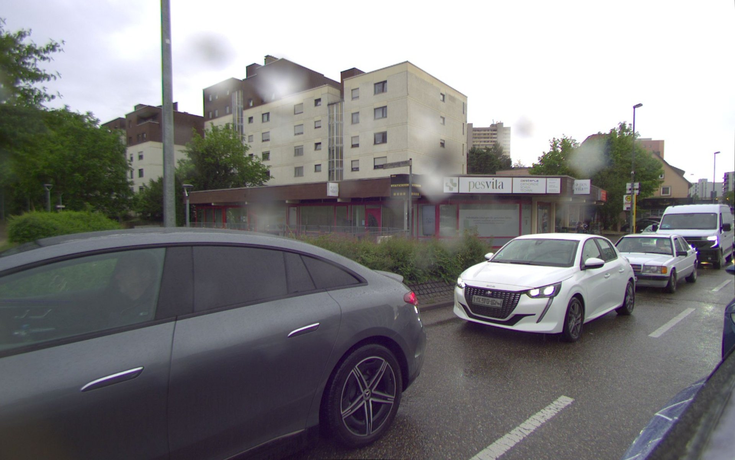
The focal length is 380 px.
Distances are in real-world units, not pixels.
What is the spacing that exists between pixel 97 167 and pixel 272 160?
22.8 metres

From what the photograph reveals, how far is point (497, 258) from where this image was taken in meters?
6.37

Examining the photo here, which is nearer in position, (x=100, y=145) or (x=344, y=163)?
(x=100, y=145)

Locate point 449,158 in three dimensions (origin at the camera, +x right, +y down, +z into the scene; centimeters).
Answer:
(1105, -820, 4822)

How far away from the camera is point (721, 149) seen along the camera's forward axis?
48.9 meters

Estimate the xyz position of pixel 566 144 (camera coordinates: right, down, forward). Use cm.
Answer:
(2389, -909, 4454)

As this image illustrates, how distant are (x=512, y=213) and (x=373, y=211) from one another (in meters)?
8.36

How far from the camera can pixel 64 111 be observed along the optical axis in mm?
6213

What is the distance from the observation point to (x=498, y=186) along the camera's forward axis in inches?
805

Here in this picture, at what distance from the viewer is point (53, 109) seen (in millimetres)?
6052

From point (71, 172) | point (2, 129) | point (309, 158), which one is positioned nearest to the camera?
point (2, 129)

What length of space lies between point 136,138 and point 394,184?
197 ft

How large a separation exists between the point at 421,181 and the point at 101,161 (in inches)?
1244

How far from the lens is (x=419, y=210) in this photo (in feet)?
74.0

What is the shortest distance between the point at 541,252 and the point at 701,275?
782 cm

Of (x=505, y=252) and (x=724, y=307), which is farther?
(x=724, y=307)

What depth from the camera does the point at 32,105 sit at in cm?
595

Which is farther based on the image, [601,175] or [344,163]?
[344,163]

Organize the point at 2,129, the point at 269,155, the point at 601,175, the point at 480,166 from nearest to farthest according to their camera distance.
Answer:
the point at 2,129 < the point at 601,175 < the point at 269,155 < the point at 480,166

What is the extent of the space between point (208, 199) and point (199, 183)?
4.69 metres

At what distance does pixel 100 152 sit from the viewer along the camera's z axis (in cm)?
3628

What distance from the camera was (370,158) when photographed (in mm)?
43483

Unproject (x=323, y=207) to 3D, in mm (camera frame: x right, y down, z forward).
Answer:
(-2821, -1232, 27315)
